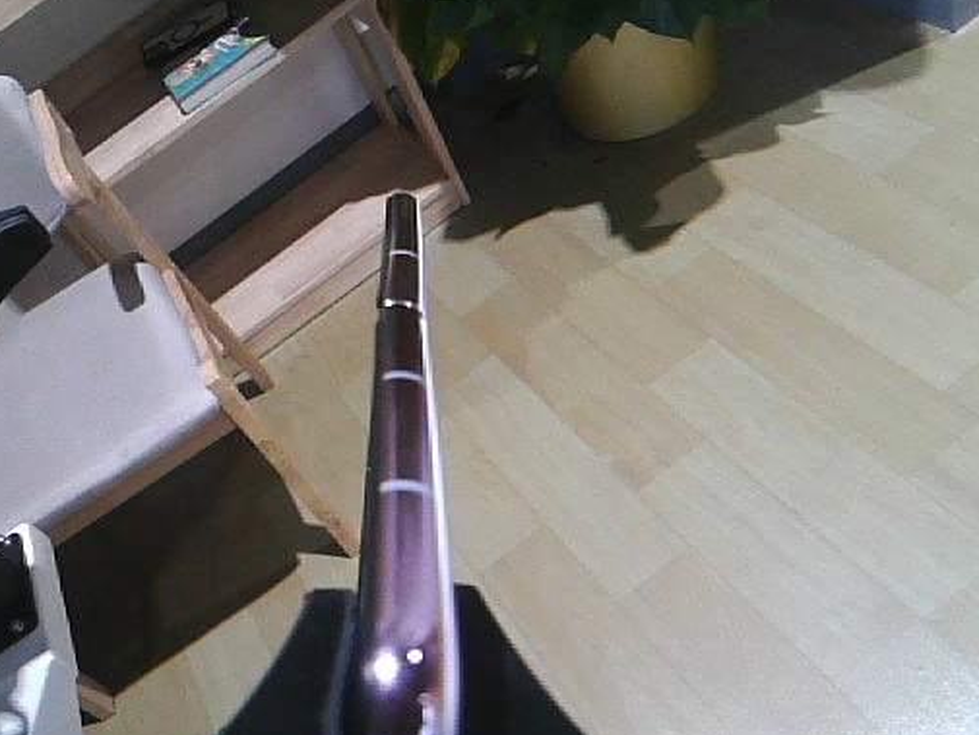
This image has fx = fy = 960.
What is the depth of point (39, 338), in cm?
140.5
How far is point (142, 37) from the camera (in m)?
1.66
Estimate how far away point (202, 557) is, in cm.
161.7
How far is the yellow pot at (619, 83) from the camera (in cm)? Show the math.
Actual span ≈ 27.7 cm
Opposite edges: (557, 88), (715, 77)
Span in the image = √((715 - 557)² + (88 - 77)²) = 158 px
Distance from the camera = focal length · actual span / span in the image = 960 · 27.7 / 158 = 168.3 cm
